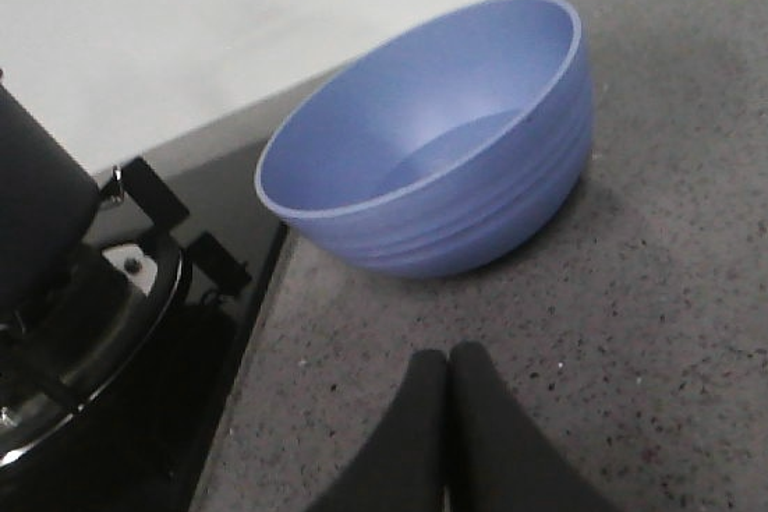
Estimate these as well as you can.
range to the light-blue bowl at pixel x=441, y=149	35.1 centimeters
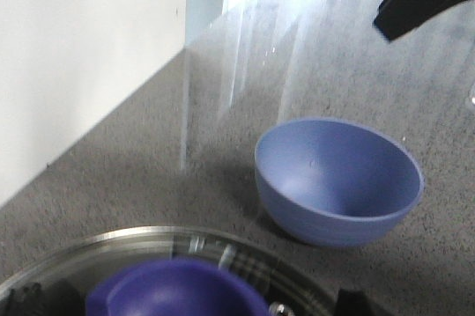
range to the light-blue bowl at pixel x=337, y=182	45.7 centimeters
